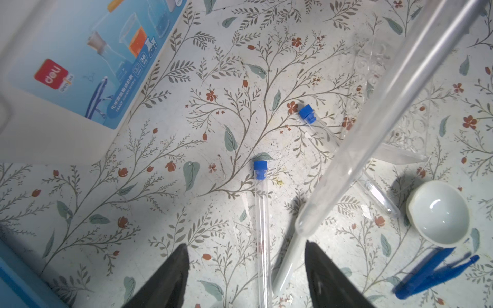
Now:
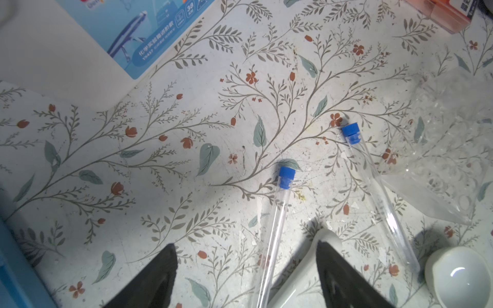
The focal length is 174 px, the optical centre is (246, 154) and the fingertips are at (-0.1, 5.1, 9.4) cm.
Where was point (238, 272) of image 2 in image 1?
[241, 262]
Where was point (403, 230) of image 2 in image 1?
[378, 183]
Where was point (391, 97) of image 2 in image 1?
[336, 72]
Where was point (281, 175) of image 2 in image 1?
[256, 169]
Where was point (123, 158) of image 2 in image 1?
[121, 196]
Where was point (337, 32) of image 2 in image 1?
[274, 34]
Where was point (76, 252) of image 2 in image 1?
[101, 285]
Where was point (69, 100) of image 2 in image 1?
[65, 162]
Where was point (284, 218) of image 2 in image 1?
[269, 204]
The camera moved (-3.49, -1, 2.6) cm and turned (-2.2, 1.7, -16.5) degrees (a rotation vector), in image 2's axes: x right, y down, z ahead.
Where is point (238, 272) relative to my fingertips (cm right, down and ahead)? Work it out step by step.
Match in image 1: (241, 262)
Lens distortion: small
With the camera's turn undone = (241, 262) rotated by (2.2, -1.7, 16.5) degrees = (207, 247)
Disparity in x = 207 - 238 = -31 px
Pixels from centre = 207 - 246 = -39 px
Depth = (focal length * move right - pixels from centre * move ahead) / disparity = (174 * (-3.49) - (-39) * 2.6) / (-31) = (-607.26 - (-101.4)) / (-31) = -505.86 / (-31) = 16.3 cm
Right of the camera: about -0.7 cm
Down from the camera: about 10.4 cm
From the fingertips = (right, down, depth) - fingertips = (-0.7, 10.4, 16.3) - (-0.1, 5.1, 9.4) = (-0.6, 5.3, 6.9) cm
Would closing now pinch that exact spot? no
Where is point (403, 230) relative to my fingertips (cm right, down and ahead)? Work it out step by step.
Match in image 1: (378, 183)
Lens distortion: small
With the camera's turn undone = (378, 183) rotated by (2.2, -1.7, 16.5) degrees = (357, 210)
Disparity in x = 357 - 403 = -46 px
Pixels from centre = 357 - 246 = 111 px
Depth = (focal length * move right - pixels from centre * move ahead) / disparity = (174 * (-3.49) - 111 * 2.6) / (-46) = (-607.26 - 288.6) / (-46) = -895.86 / (-46) = 19.5 cm
Right of the camera: about 17.7 cm
Down from the camera: about 8.0 cm
From the fingertips = (right, down, depth) - fingertips = (17.7, 8.0, 19.5) - (-0.1, 5.1, 9.4) = (17.8, 2.9, 10.1) cm
Would closing now pinch that exact spot? no
